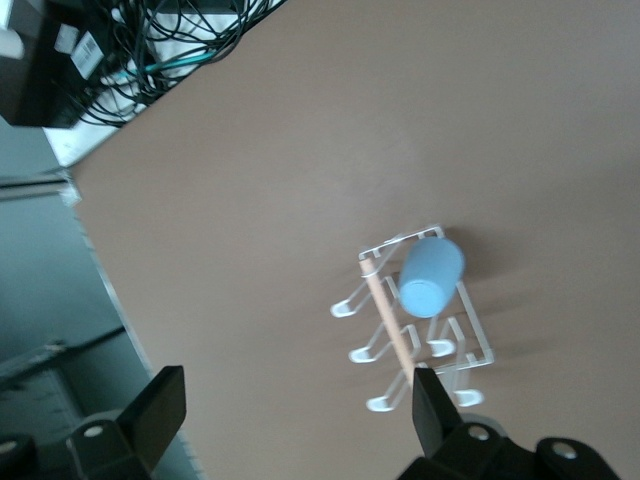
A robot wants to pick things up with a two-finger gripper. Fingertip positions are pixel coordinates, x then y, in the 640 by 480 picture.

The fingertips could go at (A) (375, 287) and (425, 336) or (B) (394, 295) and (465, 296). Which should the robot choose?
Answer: B

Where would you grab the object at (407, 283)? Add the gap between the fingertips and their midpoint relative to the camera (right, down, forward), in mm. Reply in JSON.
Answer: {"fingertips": [[394, 272], [461, 296]], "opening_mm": 84, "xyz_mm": [127, 49, 474]}

